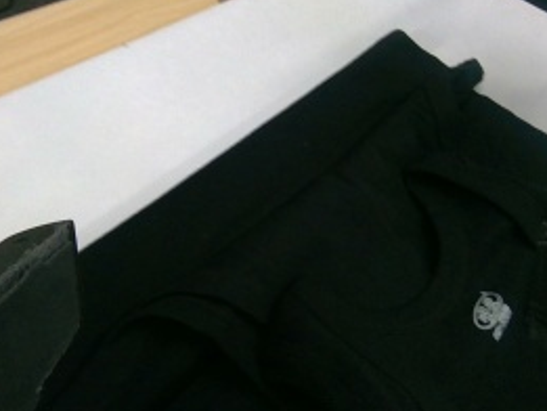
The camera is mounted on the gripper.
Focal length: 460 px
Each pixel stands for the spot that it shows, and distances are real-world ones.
the spot at x=122, y=395 to the spot at x=208, y=221 straight line: 10 cm
measured depth of the spot at x=208, y=221: 24 cm
camera range to the spot at x=409, y=368: 22 cm
distance camera to the spot at x=72, y=154: 25 cm
